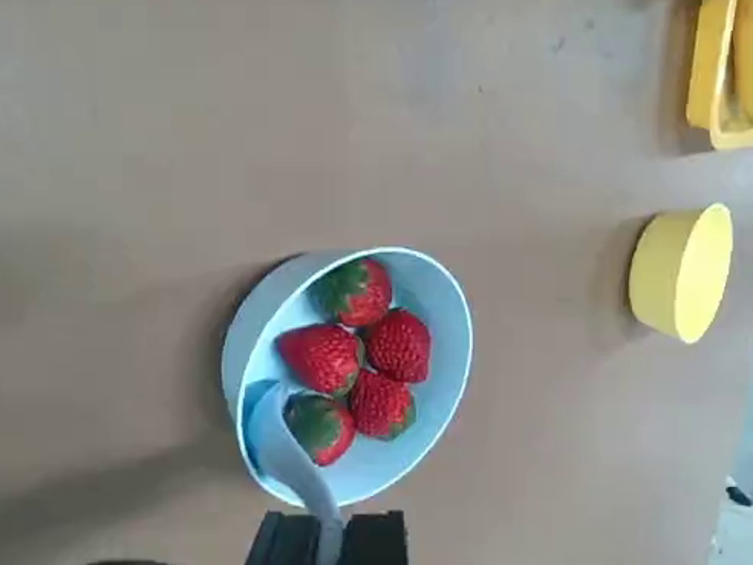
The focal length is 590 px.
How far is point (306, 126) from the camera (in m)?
0.26
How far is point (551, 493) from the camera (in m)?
0.51
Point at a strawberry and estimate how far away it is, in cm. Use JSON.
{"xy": [383, 403], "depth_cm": 27.4}
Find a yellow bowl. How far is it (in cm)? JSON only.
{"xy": [681, 258], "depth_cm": 45.8}
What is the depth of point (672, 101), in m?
0.49
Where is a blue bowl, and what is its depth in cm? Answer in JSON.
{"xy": [280, 306], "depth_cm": 21.6}
